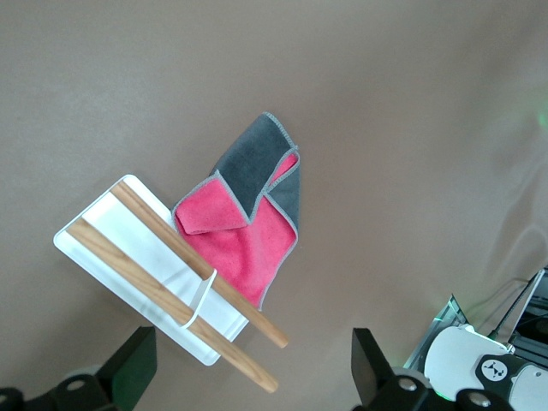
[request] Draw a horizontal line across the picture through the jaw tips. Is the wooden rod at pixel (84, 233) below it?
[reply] No.
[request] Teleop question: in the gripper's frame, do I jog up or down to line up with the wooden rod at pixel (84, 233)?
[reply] Up.
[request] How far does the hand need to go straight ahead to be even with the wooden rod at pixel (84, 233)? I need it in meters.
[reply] Around 0.076 m.
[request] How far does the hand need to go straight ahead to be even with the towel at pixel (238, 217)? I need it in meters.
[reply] Around 0.260 m.
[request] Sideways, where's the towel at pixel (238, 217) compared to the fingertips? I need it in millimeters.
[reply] Left by 38 mm.
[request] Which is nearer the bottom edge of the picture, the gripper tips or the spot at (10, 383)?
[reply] The spot at (10, 383).
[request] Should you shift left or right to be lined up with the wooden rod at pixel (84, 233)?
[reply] Left.
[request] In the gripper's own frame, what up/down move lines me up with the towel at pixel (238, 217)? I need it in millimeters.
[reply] Up by 29 mm.
